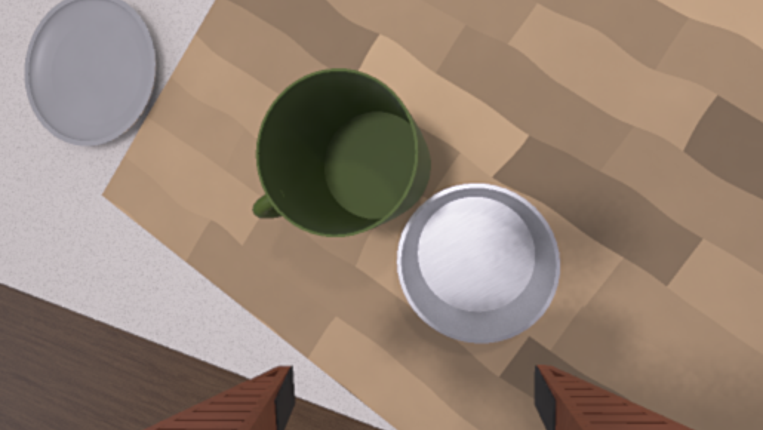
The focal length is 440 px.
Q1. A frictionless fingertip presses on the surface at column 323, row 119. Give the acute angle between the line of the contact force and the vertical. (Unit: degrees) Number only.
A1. 88

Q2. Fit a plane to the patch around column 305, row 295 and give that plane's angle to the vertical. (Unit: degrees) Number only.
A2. 90

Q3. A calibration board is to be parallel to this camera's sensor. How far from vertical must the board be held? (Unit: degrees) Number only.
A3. 78

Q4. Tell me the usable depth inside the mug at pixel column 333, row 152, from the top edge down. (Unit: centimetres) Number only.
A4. 11

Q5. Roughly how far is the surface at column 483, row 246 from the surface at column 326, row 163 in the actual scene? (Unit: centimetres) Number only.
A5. 14

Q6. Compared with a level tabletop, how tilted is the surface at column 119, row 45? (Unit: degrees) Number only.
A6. 0

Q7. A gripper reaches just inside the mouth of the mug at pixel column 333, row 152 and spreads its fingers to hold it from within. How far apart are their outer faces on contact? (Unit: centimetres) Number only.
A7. 9

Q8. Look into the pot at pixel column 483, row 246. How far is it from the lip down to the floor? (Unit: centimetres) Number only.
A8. 5

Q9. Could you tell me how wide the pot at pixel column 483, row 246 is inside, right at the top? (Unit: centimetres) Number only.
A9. 10

